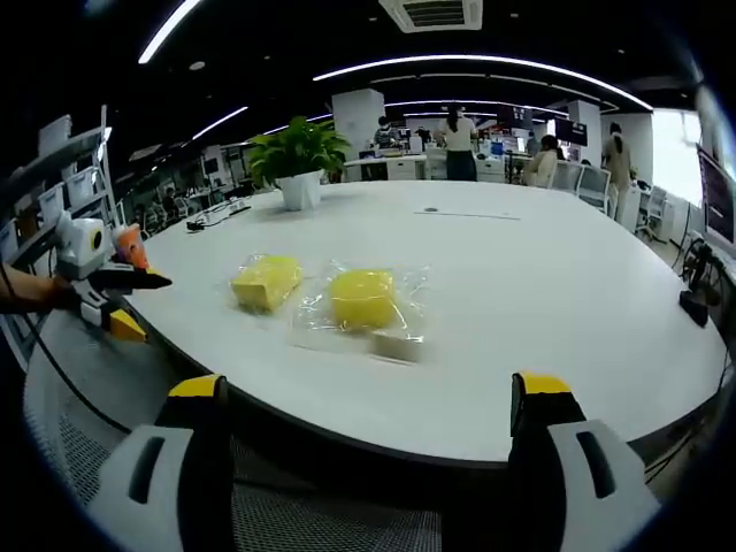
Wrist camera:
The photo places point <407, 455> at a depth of 0.138 metres.
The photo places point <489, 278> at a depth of 0.321 metres.
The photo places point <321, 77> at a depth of 3.356 metres.
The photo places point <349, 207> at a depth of 0.748 metres.
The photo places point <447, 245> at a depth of 0.431 metres.
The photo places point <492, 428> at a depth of 0.141 metres.
